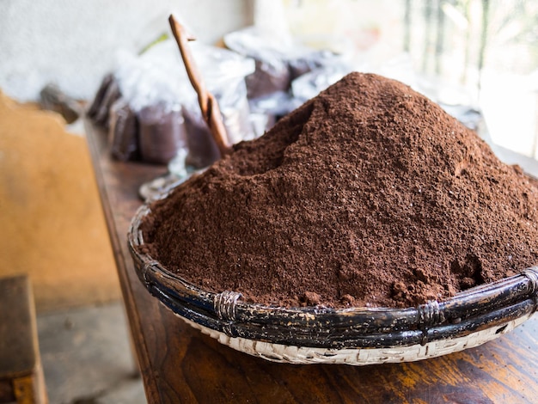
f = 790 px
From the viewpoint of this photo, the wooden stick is 984 mm away.
